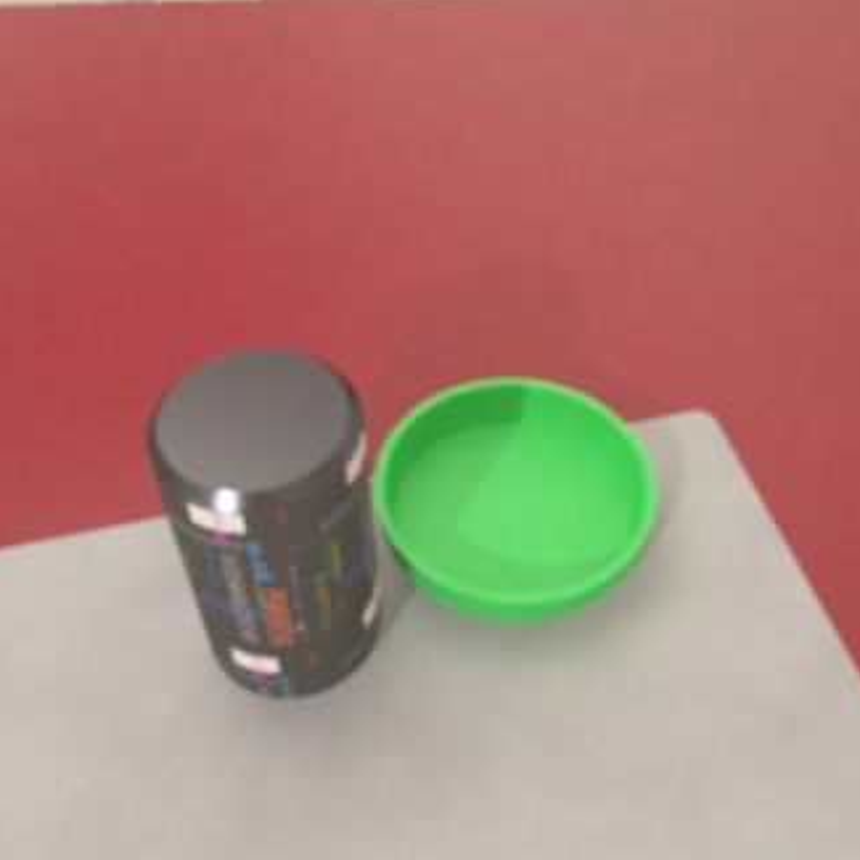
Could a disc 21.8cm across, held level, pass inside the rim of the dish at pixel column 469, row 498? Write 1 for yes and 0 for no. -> 0
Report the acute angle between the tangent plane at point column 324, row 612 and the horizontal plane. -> Approx. 90°.
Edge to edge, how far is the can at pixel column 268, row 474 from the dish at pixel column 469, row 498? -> Approx. 1.0cm.
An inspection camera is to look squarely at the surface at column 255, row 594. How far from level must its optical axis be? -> Approx. 0°.
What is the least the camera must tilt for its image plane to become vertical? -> Approx. 49°.
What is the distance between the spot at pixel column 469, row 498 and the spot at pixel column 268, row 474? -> Approx. 15.5cm.
